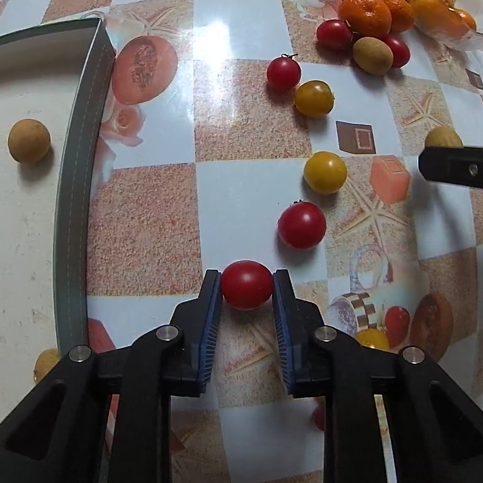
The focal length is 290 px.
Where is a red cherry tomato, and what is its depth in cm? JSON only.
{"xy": [246, 290], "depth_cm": 10.8}
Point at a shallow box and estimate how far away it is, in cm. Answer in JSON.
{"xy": [76, 147], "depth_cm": 11.4}
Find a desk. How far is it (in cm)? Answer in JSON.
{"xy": [236, 25], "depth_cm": 16.3}
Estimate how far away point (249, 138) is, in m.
0.150
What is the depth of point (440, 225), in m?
0.157
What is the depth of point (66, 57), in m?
0.138
